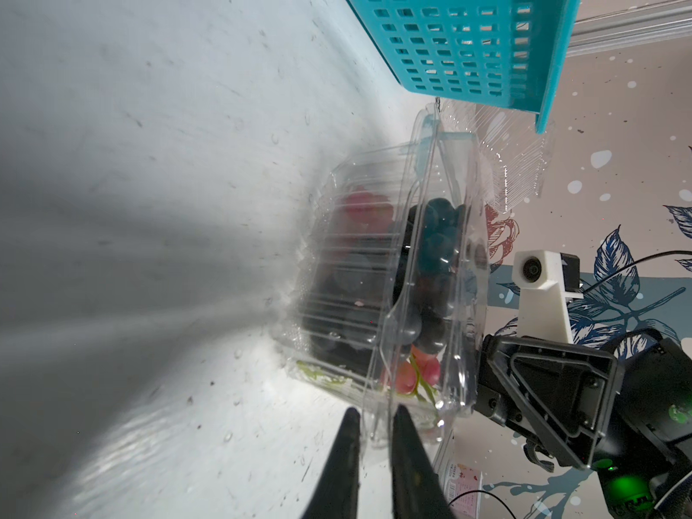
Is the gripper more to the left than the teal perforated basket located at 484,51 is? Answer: yes
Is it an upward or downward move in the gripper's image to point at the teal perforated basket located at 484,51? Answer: up
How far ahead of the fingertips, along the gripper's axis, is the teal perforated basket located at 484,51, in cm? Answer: 12.7 centimetres
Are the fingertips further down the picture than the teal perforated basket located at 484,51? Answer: yes
